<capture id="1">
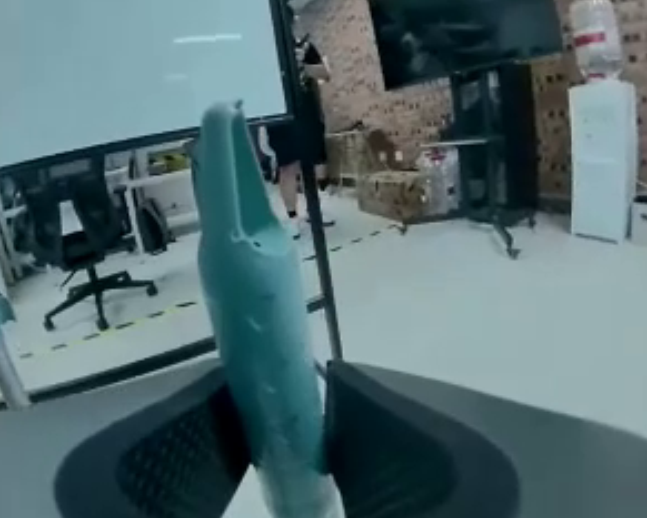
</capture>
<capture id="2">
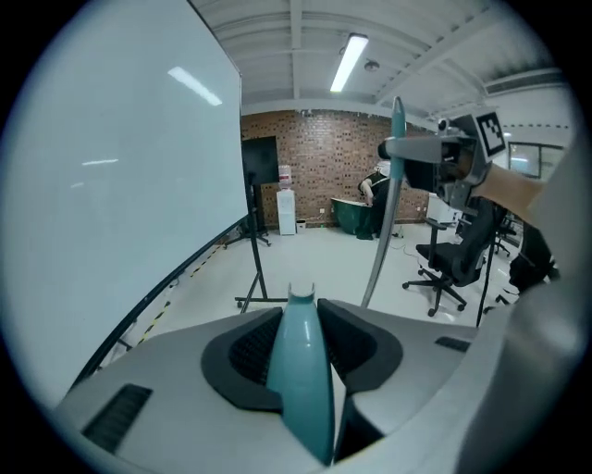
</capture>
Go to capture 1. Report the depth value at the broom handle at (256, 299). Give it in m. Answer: around 0.08 m
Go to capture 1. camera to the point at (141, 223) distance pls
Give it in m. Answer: around 2.48 m
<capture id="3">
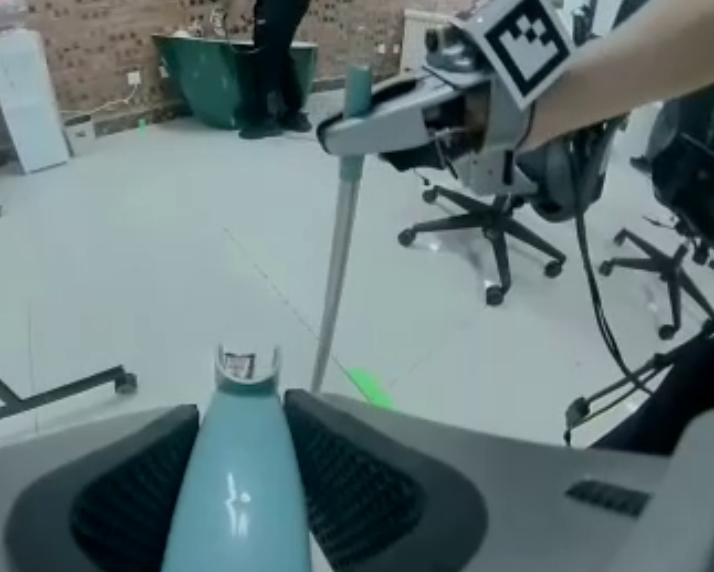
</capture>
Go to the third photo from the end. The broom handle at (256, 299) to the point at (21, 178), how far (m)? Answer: around 1.81 m
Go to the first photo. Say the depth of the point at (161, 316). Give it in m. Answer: around 1.58 m
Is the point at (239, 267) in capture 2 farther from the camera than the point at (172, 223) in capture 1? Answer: no
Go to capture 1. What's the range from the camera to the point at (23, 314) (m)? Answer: around 1.68 m
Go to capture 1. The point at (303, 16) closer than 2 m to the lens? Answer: no
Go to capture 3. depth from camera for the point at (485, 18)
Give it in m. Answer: around 0.17 m
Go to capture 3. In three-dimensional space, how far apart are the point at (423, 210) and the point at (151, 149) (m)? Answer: around 1.58 m
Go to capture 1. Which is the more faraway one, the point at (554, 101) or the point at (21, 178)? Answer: the point at (554, 101)
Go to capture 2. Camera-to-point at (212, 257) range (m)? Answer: around 1.92 m
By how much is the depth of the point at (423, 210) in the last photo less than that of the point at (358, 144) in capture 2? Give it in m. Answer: 0.81 m
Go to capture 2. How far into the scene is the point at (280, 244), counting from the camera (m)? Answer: around 2.28 m
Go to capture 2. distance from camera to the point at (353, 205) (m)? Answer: around 2.22 m
